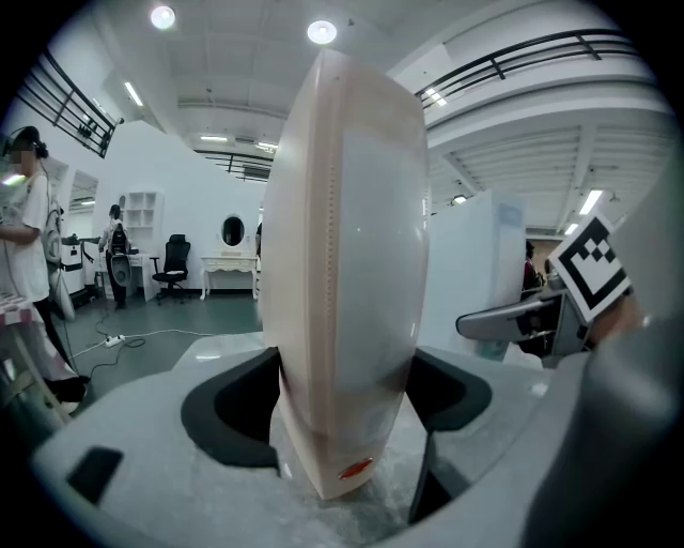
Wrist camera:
> Where along the depth axis is the surface at (x=439, y=151), counting from the camera in feet?
Roughly 5.1 feet
> Where along the depth axis is the surface at (x=259, y=199), counting from the camera in feet?
Roughly 9.7 feet
> Where along the depth axis is the surface at (x=433, y=138), counting from the camera in feet?
Roughly 4.9 feet
